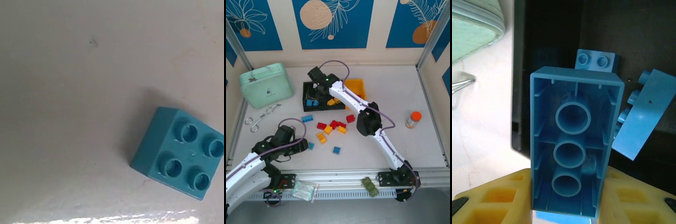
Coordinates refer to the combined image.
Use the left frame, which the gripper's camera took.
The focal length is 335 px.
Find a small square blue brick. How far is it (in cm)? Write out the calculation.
Location: (182, 152)
Endpoints: (145, 133), (216, 167)
Span in pixels = sqrt((216 - 145)^2 + (167 - 133)^2) = 79 px
True span ≈ 3.6 cm
Distance = focal length * true span / span in pixels = 335 * 3.6 / 79 = 15.3 cm
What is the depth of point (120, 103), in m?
0.149
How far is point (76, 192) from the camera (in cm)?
14.5
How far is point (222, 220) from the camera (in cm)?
18.3
